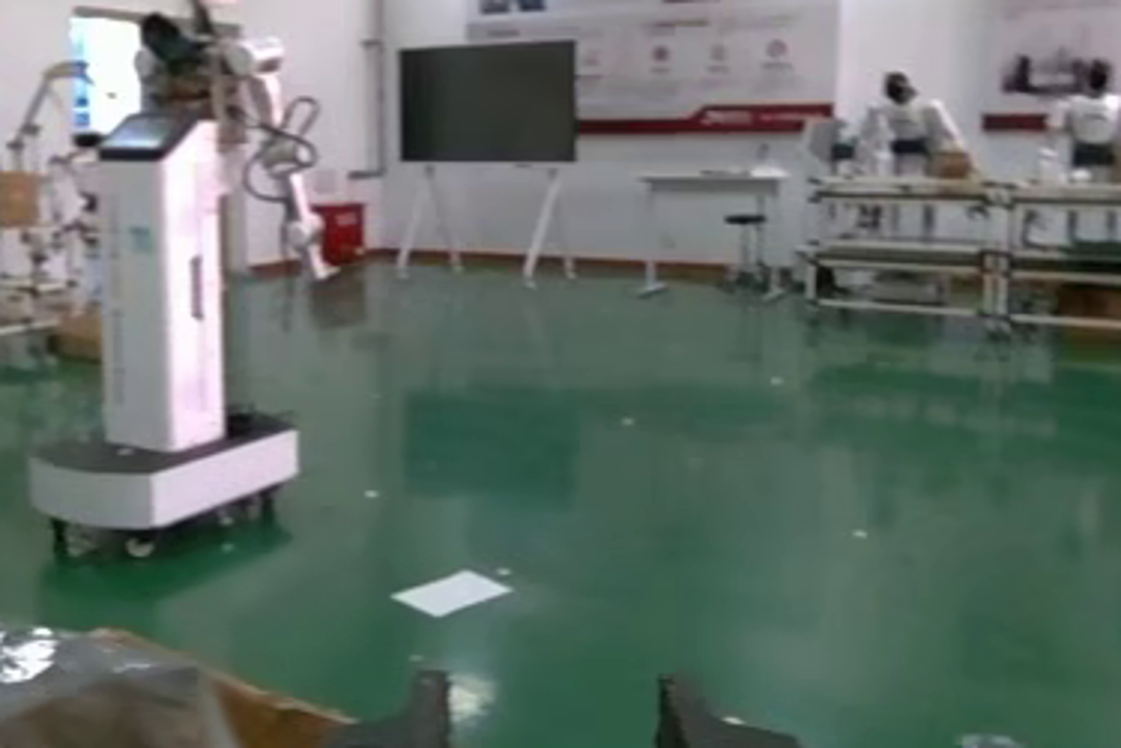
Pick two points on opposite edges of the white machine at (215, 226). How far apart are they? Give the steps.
Real size ≈ 143.2 cm
Edge pixels: (147, 550), (255, 41)
Apparent size = √((255 - 147)² + (550 - 41)²) = 520 px
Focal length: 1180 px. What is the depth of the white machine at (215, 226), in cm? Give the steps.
Distance from the camera = focal length · real size / apparent size = 1180 · 143.2 / 520 = 325.0 cm
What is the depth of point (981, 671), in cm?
244.1
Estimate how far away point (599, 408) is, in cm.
460.5
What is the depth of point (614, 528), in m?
3.33
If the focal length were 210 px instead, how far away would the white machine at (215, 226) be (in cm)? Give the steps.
Distance from the camera = focal length · real size / apparent size = 210 · 143.2 / 520 = 57.8 cm
